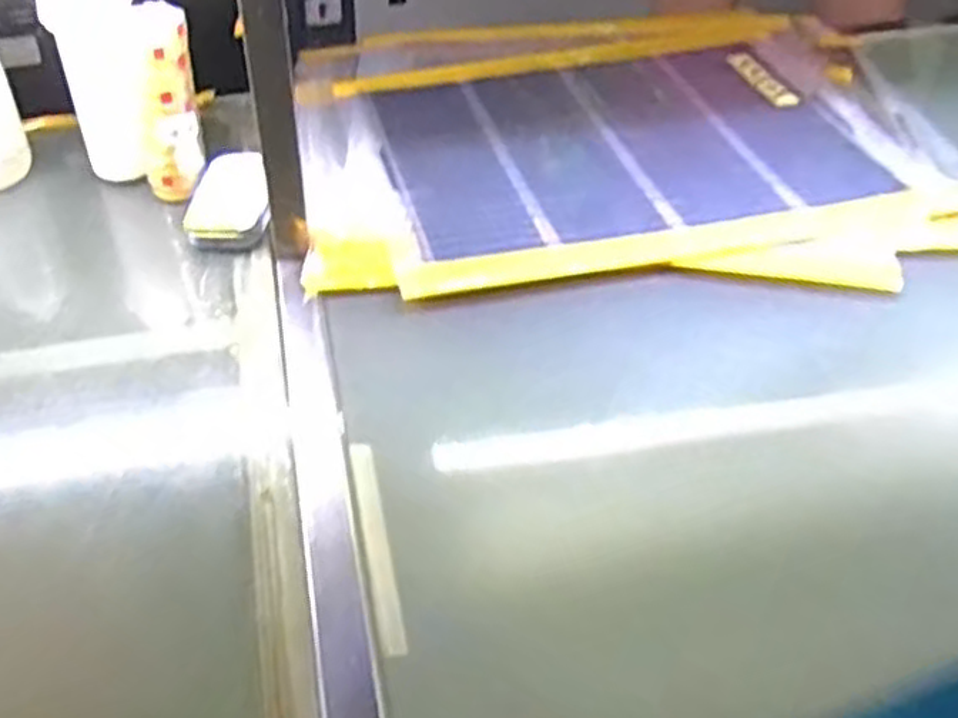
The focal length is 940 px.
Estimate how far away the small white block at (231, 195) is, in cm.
80.2
